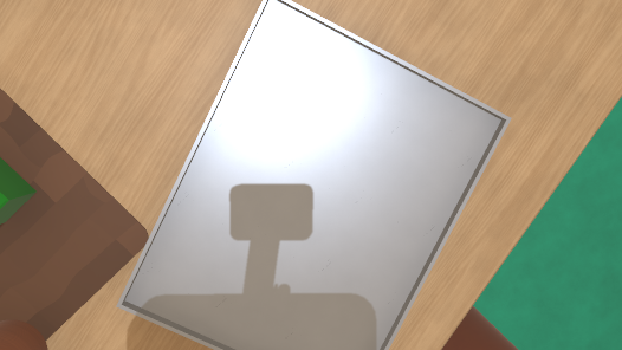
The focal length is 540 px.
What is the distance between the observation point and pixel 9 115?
1.418 feet

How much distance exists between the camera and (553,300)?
1139mm

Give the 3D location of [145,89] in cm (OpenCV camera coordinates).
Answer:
(-13.4, -6.9, 43.8)

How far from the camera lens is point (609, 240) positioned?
1.13 meters

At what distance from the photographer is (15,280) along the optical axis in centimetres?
44.7

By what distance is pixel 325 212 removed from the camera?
0.46 m

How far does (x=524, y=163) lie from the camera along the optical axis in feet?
1.52

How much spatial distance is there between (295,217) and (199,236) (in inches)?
3.23

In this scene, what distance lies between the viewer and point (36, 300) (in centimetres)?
44.9

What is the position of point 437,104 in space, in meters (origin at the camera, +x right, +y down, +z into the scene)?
(0.105, -0.059, 0.451)

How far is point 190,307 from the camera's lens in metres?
0.46

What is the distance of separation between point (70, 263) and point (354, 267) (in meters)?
0.24

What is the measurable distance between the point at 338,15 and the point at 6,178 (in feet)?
0.95

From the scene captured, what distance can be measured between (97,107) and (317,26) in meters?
0.19

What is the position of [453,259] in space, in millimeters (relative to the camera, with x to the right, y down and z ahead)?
(125, 74, 470)

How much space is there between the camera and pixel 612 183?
1119 mm

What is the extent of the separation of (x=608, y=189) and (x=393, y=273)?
2.812 feet
